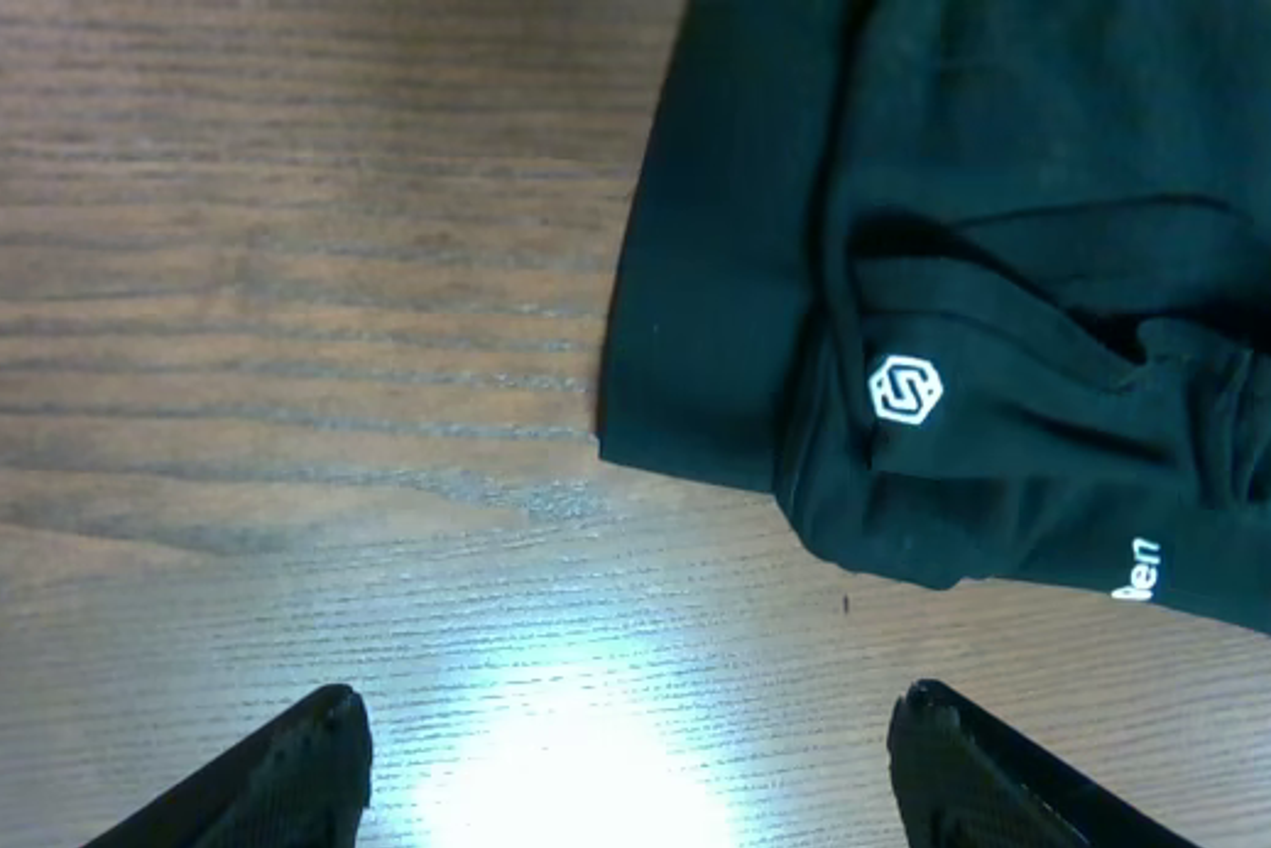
Is the small white logo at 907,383 less than 4 cm wide?
Answer: Yes.
Ignoring left and right, is the small white logo up or down from the black fabric at 1059,197 in the picture?
Answer: Down.
Would the black fabric at 1059,197 have to shift to the right or to the left to be centred horizontally in the shot?
Answer: Left.
To get the small white logo to the horizontal middle of the wrist-camera image, which way does it need to be moved sideways?
Answer: Left.
